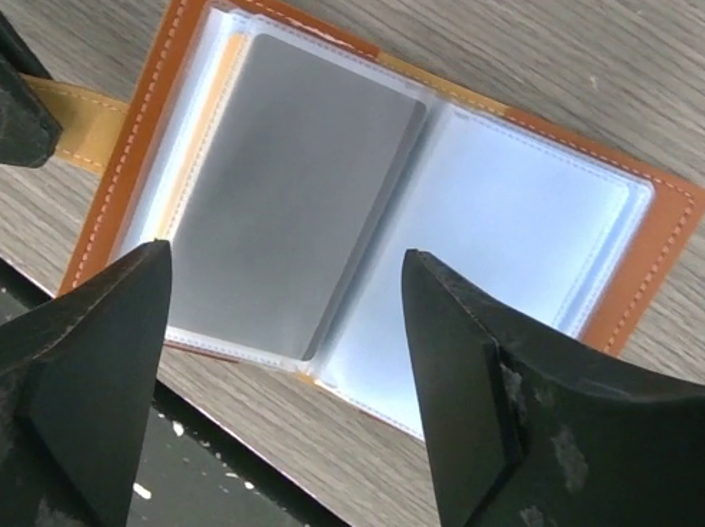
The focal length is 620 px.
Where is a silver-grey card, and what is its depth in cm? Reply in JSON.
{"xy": [308, 153], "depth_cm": 16.6}
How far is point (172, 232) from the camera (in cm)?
16.4
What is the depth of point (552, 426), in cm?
6.4
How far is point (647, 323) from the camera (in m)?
0.178
